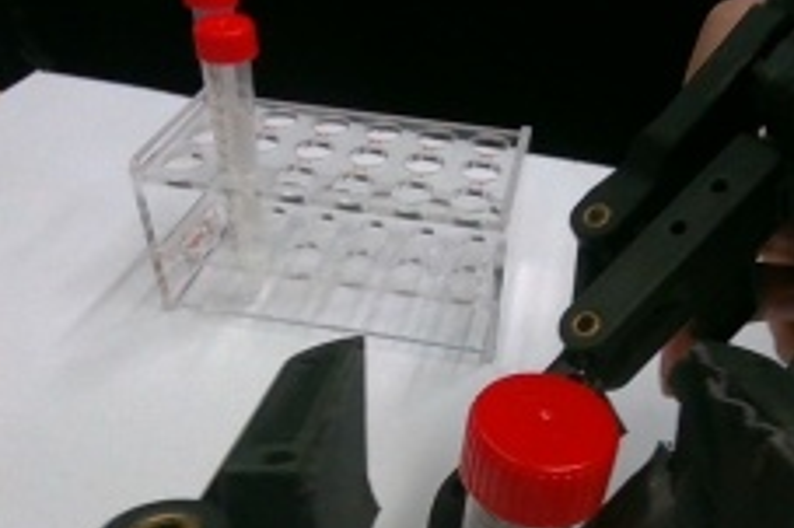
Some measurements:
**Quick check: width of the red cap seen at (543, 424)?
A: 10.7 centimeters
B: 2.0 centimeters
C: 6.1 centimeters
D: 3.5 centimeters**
B

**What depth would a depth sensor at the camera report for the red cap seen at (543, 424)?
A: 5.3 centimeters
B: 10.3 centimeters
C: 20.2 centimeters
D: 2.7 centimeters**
B

